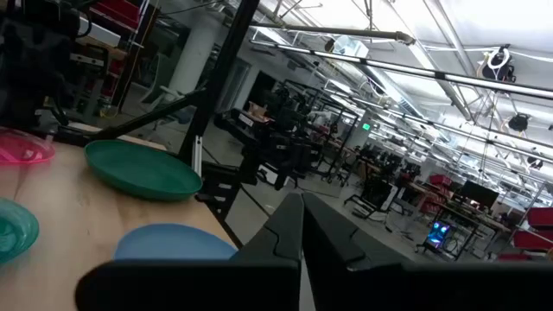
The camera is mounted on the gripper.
Is the surface at (117, 169) further away from the camera than the surface at (411, 71)? Yes or no? -> No.
Which one is closer up, the surface at (143, 104) or the surface at (505, 88)? -> The surface at (505, 88).
How much further from the lens than the surface at (458, 75) is the surface at (408, 209)? Give it in m. Round it. -> 0.7 m.
